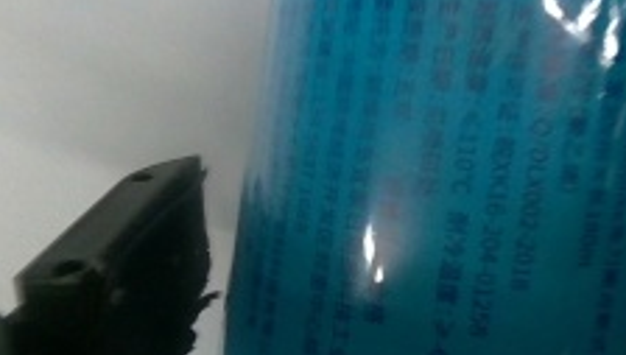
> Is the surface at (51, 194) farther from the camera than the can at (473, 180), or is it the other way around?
the surface at (51, 194)
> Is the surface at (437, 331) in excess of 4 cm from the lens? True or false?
true
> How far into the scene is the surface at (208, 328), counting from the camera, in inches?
~4.3 in
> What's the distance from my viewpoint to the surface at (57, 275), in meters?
~0.066 m
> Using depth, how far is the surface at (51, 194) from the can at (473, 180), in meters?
~0.099 m
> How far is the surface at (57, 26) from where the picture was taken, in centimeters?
~12.3 cm
